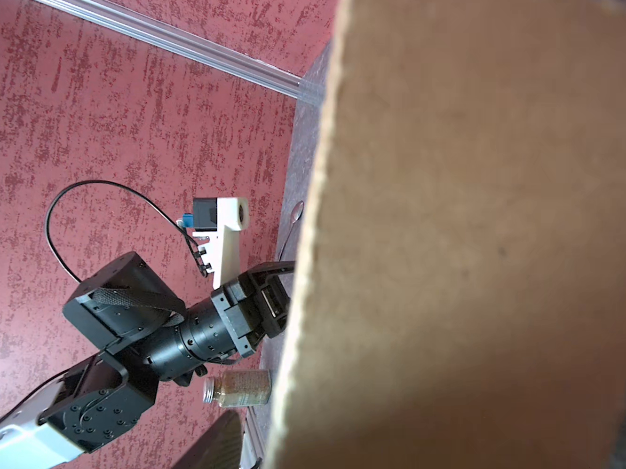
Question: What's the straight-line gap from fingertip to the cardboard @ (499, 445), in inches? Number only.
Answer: 2.1

